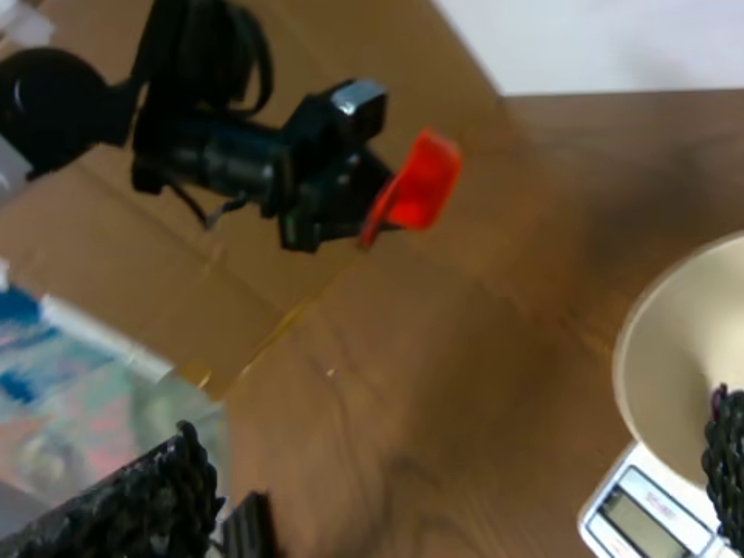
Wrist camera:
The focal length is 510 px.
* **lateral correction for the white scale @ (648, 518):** Right
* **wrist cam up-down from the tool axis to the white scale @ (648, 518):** 0.203m down
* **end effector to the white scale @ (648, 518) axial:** 0.156m
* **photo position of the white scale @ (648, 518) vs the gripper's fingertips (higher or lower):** Lower
